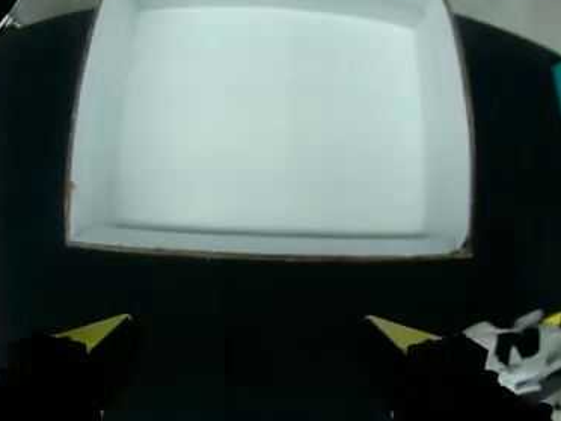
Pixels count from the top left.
Query: Length of the straight line joining the surface at [362, 127] and the surface at [306, 313] in millimetres?
Result: approx. 225 millimetres
Query: Estimate depth: the surface at [226, 228]. In millimetres, please.
Result: approx. 344 millimetres
Query: Depth of the surface at [18, 224] from the viewer in millimetres?
Result: approx. 321 millimetres
Query: How far away from the viewer does the surface at [249, 230] sit in millimetres?
Result: approx. 346 millimetres
